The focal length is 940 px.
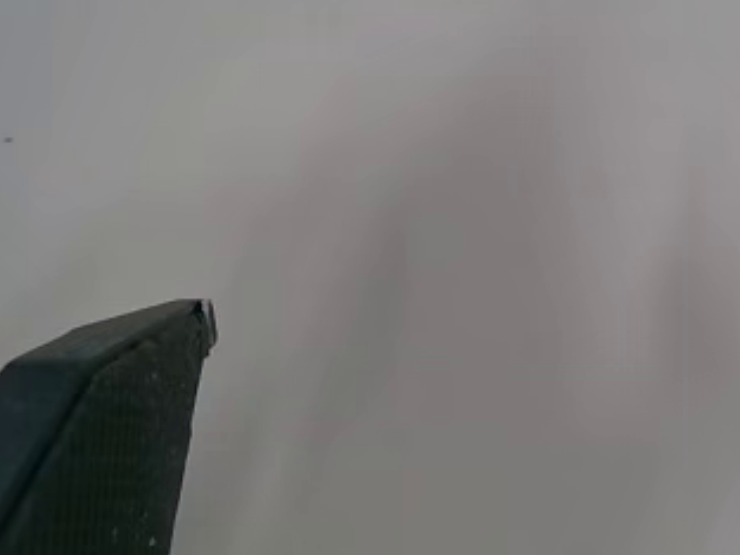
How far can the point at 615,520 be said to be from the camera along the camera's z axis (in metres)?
0.149

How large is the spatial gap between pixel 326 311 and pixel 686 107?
0.101m

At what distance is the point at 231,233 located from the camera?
0.186 metres

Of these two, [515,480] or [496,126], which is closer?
[515,480]

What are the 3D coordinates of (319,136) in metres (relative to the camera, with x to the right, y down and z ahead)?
(-0.010, -0.030, 0.203)

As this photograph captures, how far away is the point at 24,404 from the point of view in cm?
7.4

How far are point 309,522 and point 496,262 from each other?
66 millimetres

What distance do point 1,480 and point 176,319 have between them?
3.5 centimetres

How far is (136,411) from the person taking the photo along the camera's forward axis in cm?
8.5

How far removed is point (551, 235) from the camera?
0.188m

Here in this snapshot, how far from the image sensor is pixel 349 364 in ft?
0.551

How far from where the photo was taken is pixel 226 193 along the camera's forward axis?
19.2 centimetres

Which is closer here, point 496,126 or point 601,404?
point 601,404

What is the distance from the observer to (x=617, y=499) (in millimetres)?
152

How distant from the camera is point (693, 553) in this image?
14.5 centimetres

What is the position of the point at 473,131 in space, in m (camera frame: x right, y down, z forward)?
(0.023, -0.032, 0.206)

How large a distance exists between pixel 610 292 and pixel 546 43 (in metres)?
0.076

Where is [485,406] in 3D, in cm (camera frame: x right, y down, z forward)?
(2.0, 2.3, 16.3)

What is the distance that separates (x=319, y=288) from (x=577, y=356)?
50 mm

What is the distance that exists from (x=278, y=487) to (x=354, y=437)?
16 millimetres
